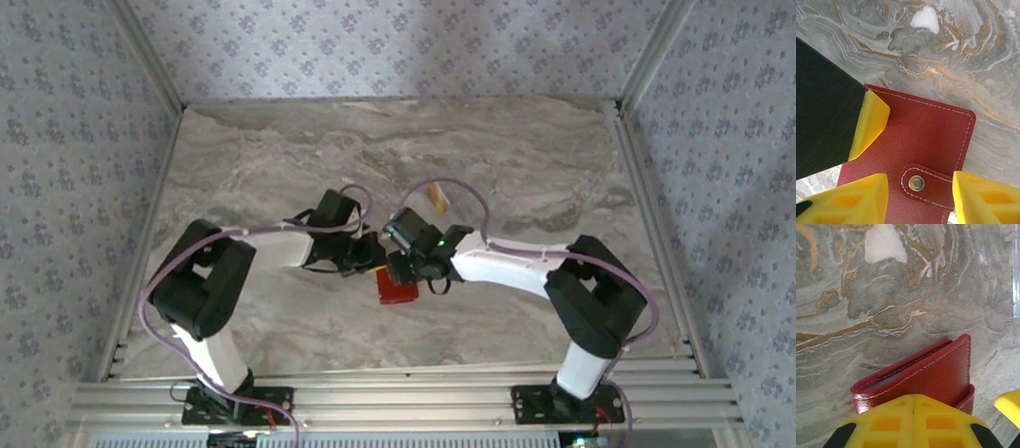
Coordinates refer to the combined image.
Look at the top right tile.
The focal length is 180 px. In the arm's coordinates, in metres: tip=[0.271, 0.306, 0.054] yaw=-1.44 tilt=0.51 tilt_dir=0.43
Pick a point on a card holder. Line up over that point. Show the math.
Card holder: pixel (922, 135)
Spot straight below the gripper: (925, 170)
Error right in the picture ≈ -0.002 m
Error up in the picture ≈ 0.021 m
Picture right, in the arm's axes = (cos(yaw), sin(yaw)) = (cos(-1.44), sin(-1.44)) = (0.130, -0.991)
Picture up, in the arm's axes = (-sin(yaw), cos(yaw)) = (0.991, 0.130)
Move = error right · picture right + error up · picture up = -0.002 · (0.130, -0.991) + 0.021 · (0.991, 0.130) = (0.021, 0.005) m
Target = tip + move = (0.271, 0.306) + (0.021, 0.005) = (0.292, 0.311) m
Length of the move = √(0.021² + 0.005²) = 0.022 m
Lined up before moving (within 0.02 m)? 0.022 ≥ 0.02, so no
